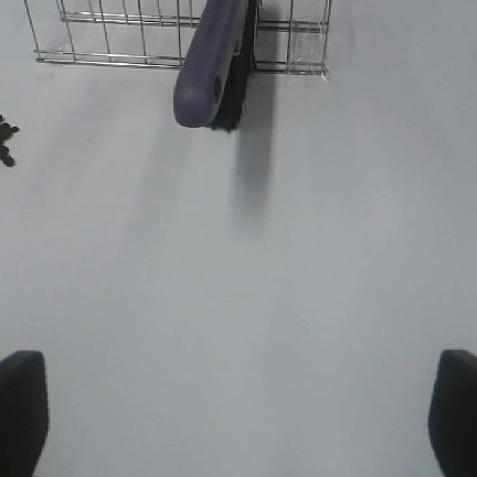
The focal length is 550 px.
- Is the gripper currently to the right of the brush handle, so that it must move left? True or false?
- true
- From the fingertips, how far forward (along the gripper axis) is the brush handle (centimetres)? No need to be exact.
- approximately 30 cm
- The brush handle relative to the end effector axis, up/down, as seen from the wrist camera (centimetres)? No need to be exact.
- 7 cm up
